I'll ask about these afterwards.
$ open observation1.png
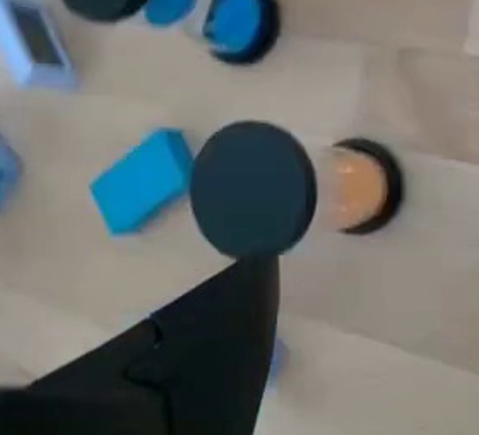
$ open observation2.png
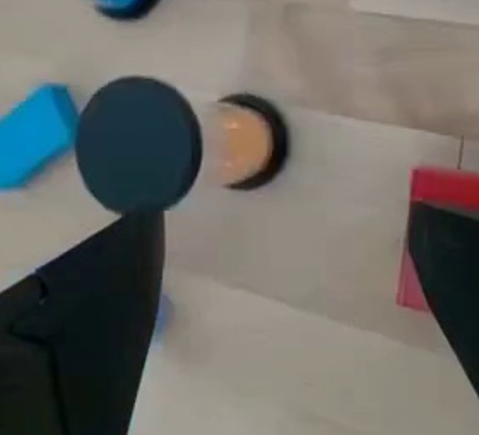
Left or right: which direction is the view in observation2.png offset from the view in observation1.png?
Right.

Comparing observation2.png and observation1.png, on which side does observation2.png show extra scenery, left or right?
Right.

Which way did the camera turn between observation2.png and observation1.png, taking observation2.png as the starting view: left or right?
Left.

